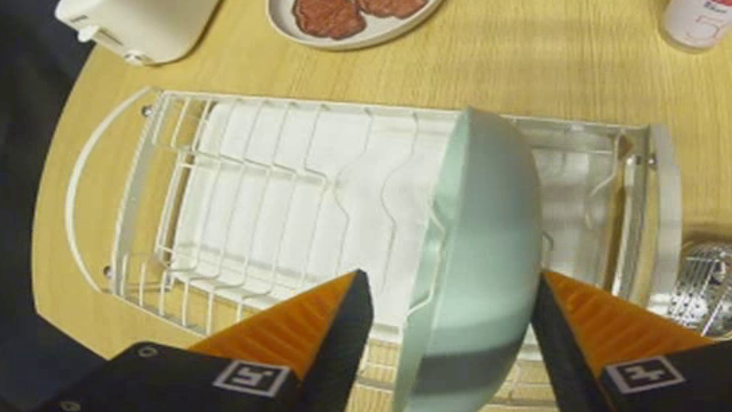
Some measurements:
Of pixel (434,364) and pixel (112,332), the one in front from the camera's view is pixel (434,364).
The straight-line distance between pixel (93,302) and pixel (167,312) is 153mm.
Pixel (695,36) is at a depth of 251mm.
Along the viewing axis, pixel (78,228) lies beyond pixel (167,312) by 76mm.
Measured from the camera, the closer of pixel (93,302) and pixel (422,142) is pixel (422,142).
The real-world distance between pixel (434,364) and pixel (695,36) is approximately 338mm.
